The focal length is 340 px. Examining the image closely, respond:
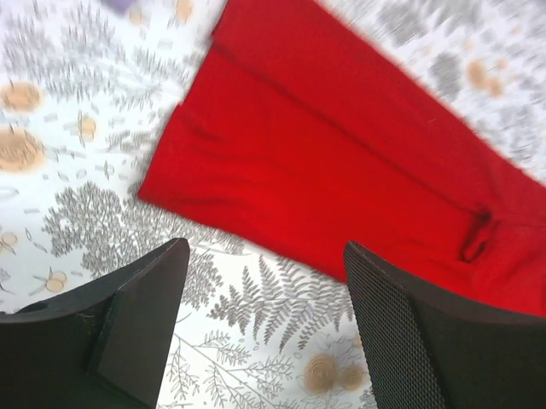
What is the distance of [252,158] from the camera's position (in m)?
0.30

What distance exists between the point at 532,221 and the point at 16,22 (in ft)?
2.03

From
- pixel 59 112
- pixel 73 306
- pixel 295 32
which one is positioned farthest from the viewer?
pixel 295 32

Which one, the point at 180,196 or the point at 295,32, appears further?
the point at 295,32

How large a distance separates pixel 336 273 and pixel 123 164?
221 millimetres

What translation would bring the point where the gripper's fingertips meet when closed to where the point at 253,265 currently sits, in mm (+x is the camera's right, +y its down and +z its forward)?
(-10, 35, 156)

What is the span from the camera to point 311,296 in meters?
0.33

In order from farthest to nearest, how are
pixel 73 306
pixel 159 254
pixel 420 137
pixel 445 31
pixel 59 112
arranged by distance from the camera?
pixel 445 31
pixel 420 137
pixel 59 112
pixel 159 254
pixel 73 306

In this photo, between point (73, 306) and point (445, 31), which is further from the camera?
point (445, 31)

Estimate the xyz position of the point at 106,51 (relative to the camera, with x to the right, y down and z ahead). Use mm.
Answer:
(-124, -121, 257)

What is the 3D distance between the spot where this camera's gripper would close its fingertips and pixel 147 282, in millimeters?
59

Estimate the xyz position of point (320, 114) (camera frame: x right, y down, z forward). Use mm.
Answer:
(54, -93, 334)

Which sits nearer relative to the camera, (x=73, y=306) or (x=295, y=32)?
(x=73, y=306)

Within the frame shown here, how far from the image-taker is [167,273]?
0.12 metres

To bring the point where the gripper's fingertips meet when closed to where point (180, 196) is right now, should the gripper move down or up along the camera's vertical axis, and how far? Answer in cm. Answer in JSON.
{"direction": "up", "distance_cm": 2.7}

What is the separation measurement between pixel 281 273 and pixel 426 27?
1.139 feet

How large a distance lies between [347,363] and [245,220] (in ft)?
0.63

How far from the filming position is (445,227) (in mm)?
404

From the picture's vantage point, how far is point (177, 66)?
27.9 centimetres

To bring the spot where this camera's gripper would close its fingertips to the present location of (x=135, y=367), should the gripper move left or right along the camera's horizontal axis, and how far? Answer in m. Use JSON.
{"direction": "left", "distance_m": 0.036}

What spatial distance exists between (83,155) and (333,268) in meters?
0.24

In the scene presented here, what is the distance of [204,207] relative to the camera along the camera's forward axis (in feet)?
0.92

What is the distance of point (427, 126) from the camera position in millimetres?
393

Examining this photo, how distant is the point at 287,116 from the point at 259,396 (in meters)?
0.26

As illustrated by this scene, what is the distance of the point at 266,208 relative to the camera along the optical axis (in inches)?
11.96

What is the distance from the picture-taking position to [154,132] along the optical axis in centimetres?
27.1

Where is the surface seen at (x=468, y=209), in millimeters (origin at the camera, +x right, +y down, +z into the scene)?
(255, 2, 417)
